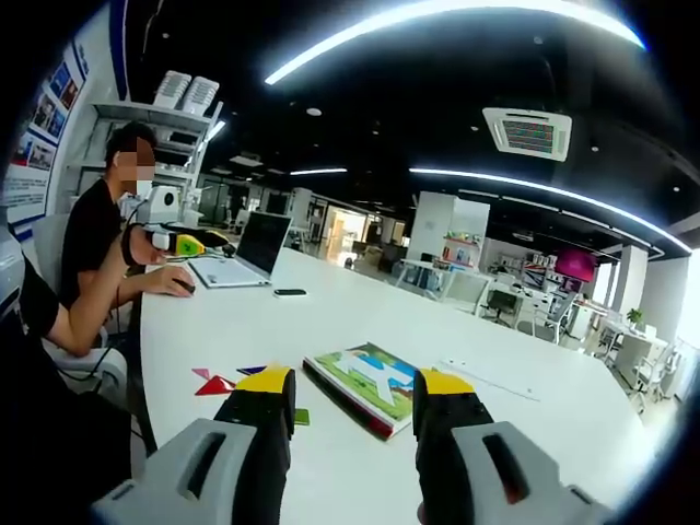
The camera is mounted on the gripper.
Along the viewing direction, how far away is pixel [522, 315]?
2.23 m.
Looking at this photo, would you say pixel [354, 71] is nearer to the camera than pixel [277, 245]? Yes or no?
No.
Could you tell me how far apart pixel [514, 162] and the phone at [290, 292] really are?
3.35 m.
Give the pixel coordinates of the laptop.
[246, 254]
